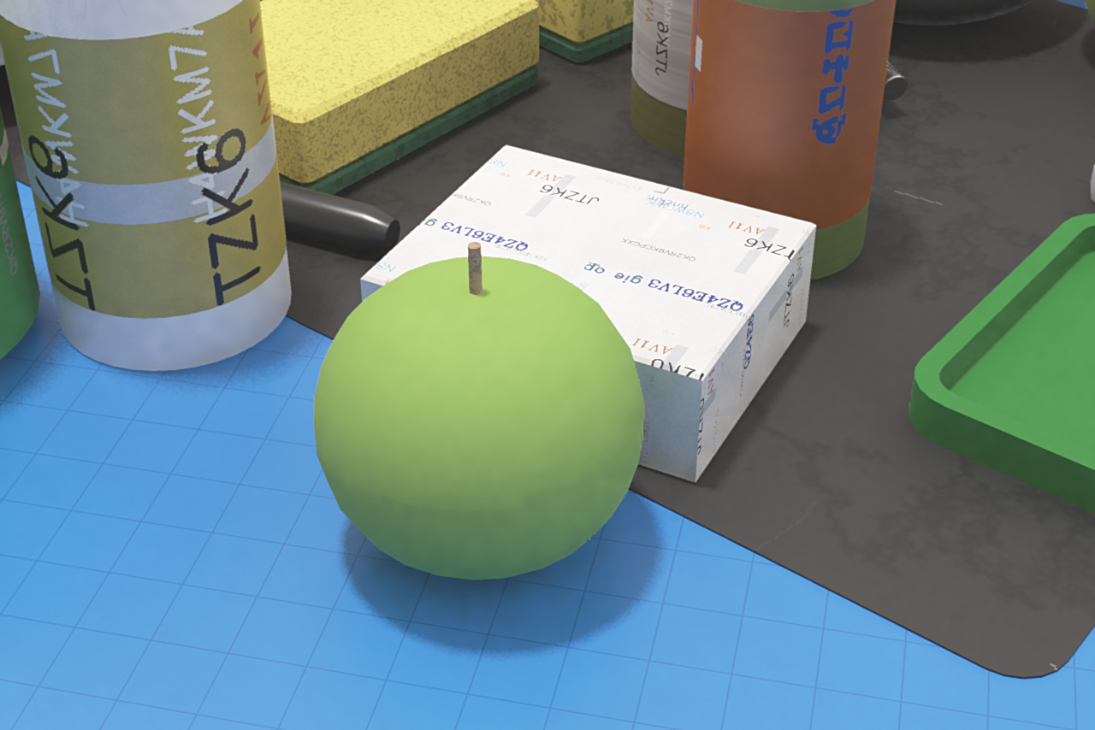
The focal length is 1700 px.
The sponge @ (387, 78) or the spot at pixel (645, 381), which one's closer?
It looks like the spot at pixel (645, 381) is nearer.
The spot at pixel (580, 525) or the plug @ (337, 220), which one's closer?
It looks like the spot at pixel (580, 525) is nearer.
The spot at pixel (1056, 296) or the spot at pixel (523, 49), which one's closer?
It looks like the spot at pixel (1056, 296) is nearer.
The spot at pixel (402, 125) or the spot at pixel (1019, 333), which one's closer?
It looks like the spot at pixel (1019, 333) is nearer.
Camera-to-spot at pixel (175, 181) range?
Maybe 371mm.
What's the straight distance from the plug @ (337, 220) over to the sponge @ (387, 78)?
Close to 50mm.
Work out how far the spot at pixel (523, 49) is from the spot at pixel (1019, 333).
That's roughly 176mm.
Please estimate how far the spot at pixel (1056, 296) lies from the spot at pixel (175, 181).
About 213mm.
